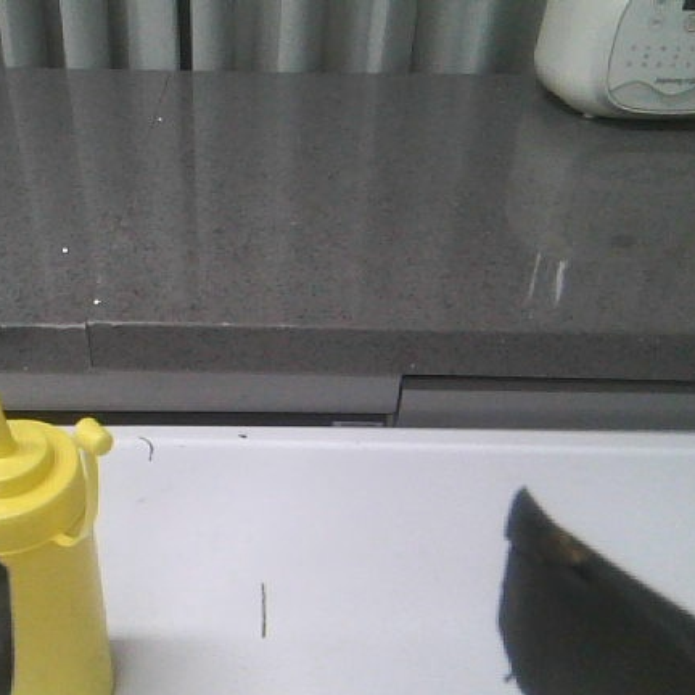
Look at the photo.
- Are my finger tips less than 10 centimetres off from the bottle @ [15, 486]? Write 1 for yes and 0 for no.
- 0
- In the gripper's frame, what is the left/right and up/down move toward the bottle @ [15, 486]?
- 8.8 centimetres left, then 7.9 centimetres down
